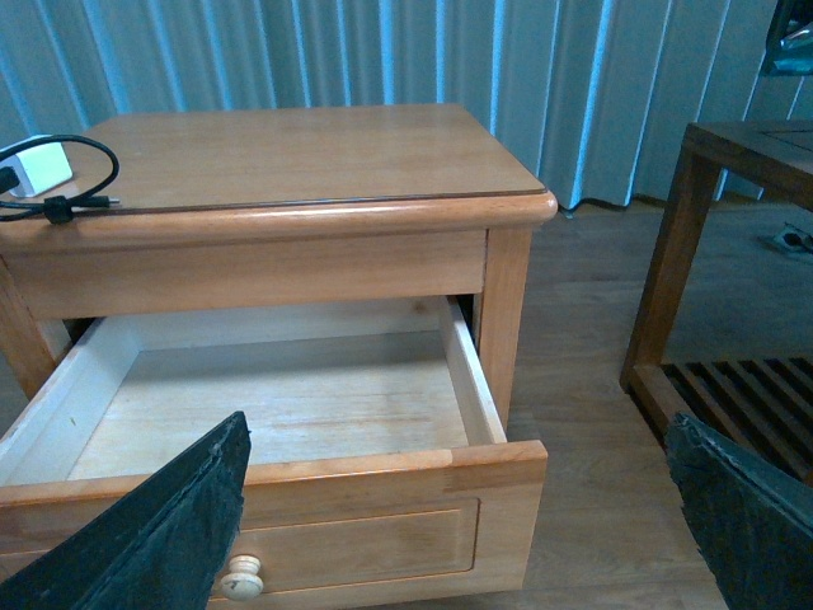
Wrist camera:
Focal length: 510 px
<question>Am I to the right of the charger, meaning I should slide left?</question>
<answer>Yes</answer>
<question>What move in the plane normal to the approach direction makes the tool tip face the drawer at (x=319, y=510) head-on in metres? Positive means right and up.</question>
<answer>(-0.060, -0.178)</answer>
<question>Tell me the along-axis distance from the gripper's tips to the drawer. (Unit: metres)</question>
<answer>0.120</answer>
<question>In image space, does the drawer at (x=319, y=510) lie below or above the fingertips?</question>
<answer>Below</answer>
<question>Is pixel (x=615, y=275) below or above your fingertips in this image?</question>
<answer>Above</answer>
